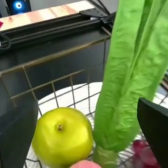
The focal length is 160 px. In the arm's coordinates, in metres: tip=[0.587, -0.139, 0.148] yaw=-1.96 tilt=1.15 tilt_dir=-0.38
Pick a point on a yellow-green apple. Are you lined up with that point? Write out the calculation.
Yellow-green apple: at (62, 136)
Where the gripper would land if it went straight down: (88, 152)
Offset right in the image ≈ -0.027 m
Offset up in the image ≈ 0.014 m
Image right, in the arm's axes = (cos(yaw), sin(yaw)) = (cos(-1.96), sin(-1.96)) = (-0.379, -0.925)
Image up, in the arm's axes = (-sin(yaw), cos(yaw)) = (0.925, -0.379)
Move = offset right * image right + offset up * image up = -0.027 * (-0.379, -0.925) + 0.014 * (0.925, -0.379) = (0.023, 0.020) m
New position = tip + move = (0.587, -0.139) + (0.023, 0.020) = (0.610, -0.119) m
Length of the move = sqrt(0.023^2 + 0.020^2) = 0.030 m
Lined up (within 0.02 m)? 0.030 >= 0.02, so no
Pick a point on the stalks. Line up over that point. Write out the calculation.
Stalks: at (140, 67)
Where the gripper would land if it went straight down: (88, 152)
Offset right in the image ≈ 0.054 m
Offset up in the image ≈ 0.058 m
Image right, in the arm's axes = (cos(yaw), sin(yaw)) = (cos(-1.96), sin(-1.96)) = (-0.379, -0.925)
Image up, in the arm's axes = (-sin(yaw), cos(yaw)) = (0.925, -0.379)
Move = offset right * image right + offset up * image up = 0.054 * (-0.379, -0.925) + 0.058 * (0.925, -0.379) = (0.033, -0.072) m
New position = tip + move = (0.587, -0.139) + (0.033, -0.072) = (0.620, -0.211) m
Length of the move = sqrt(0.033^2 + (-0.072)^2) = 0.079 m
Lined up before the move (within 0.02 m)? 0.079 >= 0.02, so no
